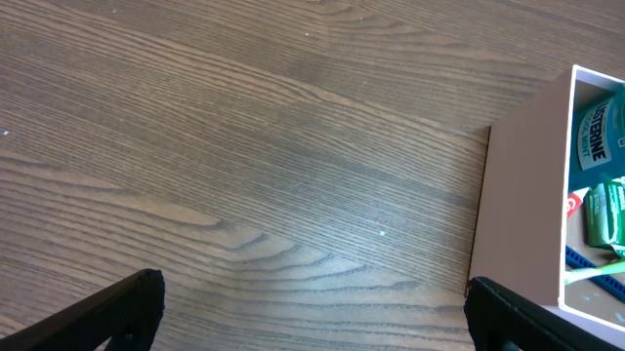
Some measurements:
Is the green-and-white toothbrush to the gripper's left or to its right? right
Measured only along the gripper's pointing direction, how far away from the fingertips is the green-and-white toothbrush? A rough figure will do. Don't use digits. fifteen centimetres
